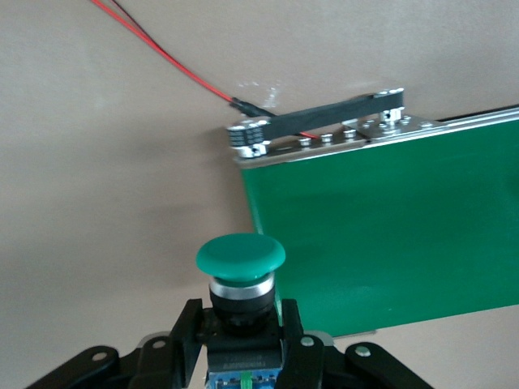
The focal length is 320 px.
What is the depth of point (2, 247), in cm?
28.7
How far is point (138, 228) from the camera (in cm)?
28.5
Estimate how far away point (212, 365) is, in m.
0.132
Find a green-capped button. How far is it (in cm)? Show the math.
Location: (235, 257)
Edges: (196, 257), (285, 257)
Apparent size = 285 − 196 = 89 px
Physical size ≈ 3.7 cm
Distance from the camera = focal length × physical size ÷ apparent size = 320 × 3.7 ÷ 89 = 13.3 cm
